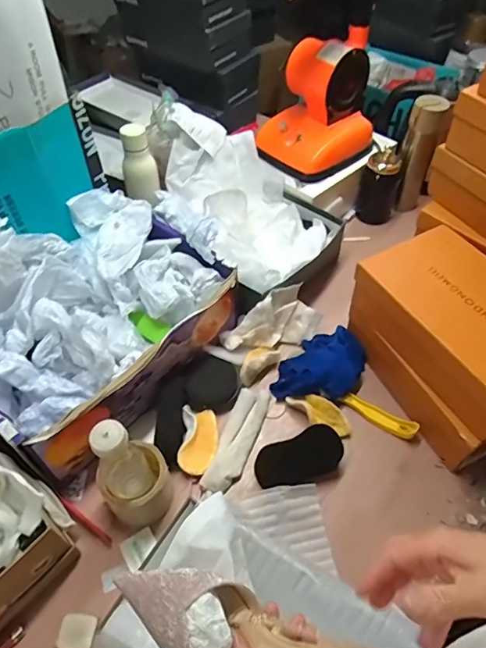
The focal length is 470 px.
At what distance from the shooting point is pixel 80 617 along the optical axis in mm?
564

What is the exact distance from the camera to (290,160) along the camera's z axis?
92.1 centimetres

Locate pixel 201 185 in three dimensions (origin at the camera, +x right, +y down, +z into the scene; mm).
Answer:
(-81, -268, 903)

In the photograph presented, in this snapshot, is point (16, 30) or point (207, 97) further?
point (207, 97)

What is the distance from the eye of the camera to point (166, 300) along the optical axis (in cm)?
68.6

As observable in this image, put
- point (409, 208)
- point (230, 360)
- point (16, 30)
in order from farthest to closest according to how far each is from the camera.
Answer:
point (409, 208) → point (230, 360) → point (16, 30)

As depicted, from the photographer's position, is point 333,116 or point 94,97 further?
point 94,97

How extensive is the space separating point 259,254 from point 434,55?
2.768ft

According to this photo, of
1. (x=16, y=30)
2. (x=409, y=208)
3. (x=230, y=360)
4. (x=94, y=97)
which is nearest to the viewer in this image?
(x=16, y=30)

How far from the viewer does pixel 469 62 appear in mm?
1107

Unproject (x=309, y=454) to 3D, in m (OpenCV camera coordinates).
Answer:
(0.095, 0.186, 0.661)

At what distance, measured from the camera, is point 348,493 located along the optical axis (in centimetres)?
65.5

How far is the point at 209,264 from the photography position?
735 millimetres

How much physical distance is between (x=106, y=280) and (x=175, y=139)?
35.5cm

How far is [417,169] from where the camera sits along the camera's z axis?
3.100 feet

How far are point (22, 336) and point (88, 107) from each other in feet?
2.16

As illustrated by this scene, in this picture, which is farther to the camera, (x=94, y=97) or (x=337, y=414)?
(x=94, y=97)

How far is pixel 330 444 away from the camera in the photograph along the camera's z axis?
665 mm

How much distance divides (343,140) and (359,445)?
575 millimetres

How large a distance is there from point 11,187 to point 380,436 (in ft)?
2.13

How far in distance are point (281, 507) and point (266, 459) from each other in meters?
0.07

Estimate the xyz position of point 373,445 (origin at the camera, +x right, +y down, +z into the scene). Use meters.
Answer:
(0.195, 0.181, 0.695)

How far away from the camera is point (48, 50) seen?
2.001 ft
